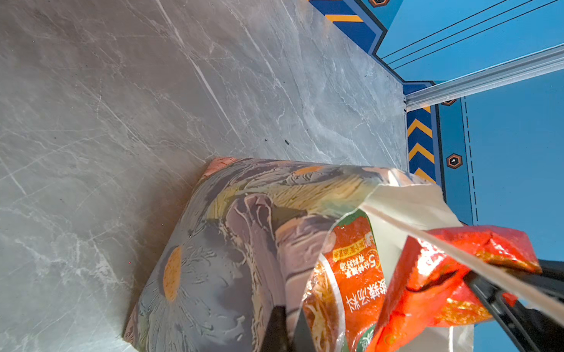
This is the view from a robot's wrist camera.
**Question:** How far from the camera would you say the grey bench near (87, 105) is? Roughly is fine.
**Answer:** Approximately 11 in

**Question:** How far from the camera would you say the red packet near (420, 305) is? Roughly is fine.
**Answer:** Approximately 6 in

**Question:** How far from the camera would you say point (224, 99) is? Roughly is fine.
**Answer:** Approximately 15 in

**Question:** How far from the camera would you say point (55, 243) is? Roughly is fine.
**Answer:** Approximately 10 in

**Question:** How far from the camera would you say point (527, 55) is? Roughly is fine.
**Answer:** Approximately 27 in

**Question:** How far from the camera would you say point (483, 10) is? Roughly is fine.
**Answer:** Approximately 21 in

